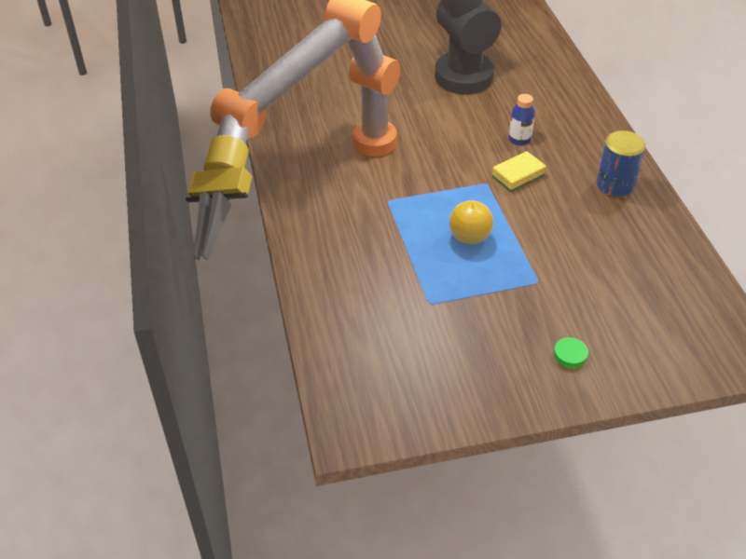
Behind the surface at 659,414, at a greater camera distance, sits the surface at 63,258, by 1.14m.
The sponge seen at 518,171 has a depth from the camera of 1.78m.
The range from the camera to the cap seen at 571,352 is 1.49m.
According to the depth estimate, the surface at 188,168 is 2.84m from the camera.
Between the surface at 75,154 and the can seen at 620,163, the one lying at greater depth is the surface at 75,154.
